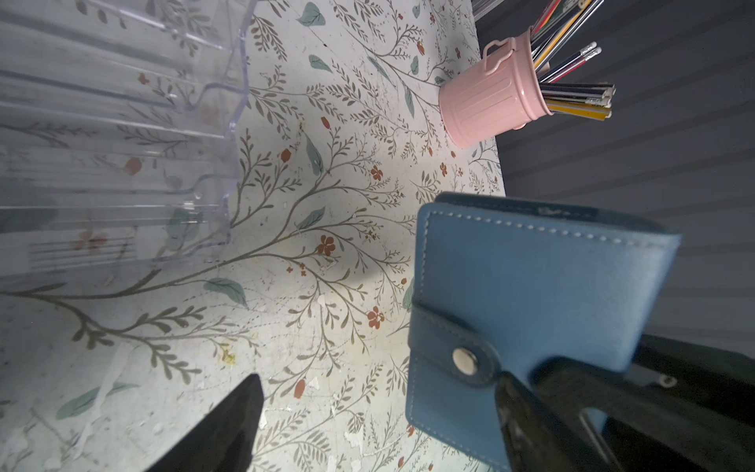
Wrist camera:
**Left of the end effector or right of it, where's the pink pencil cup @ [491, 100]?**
right

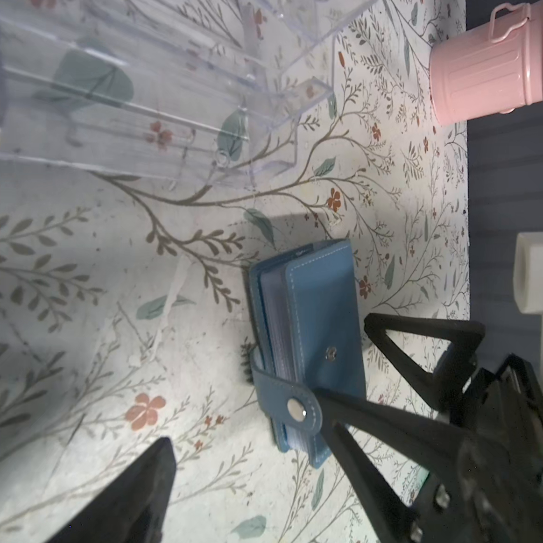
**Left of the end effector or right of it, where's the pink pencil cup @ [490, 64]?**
right

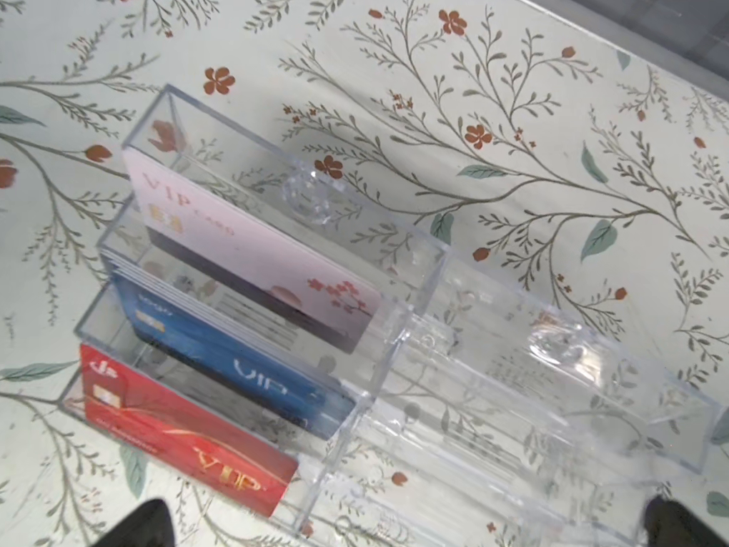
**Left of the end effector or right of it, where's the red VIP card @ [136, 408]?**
left

